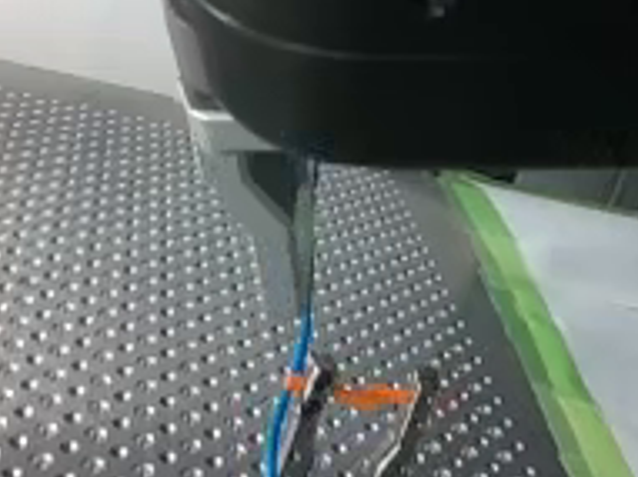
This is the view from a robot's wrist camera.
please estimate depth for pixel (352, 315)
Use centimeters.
60.2 centimeters.
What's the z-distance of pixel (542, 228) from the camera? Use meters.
0.828 meters.
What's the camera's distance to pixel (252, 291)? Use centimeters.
59.4 centimeters.
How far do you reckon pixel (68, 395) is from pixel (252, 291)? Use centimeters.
15.3 centimeters.
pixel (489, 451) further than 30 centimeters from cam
Yes.
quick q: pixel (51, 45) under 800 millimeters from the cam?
No.
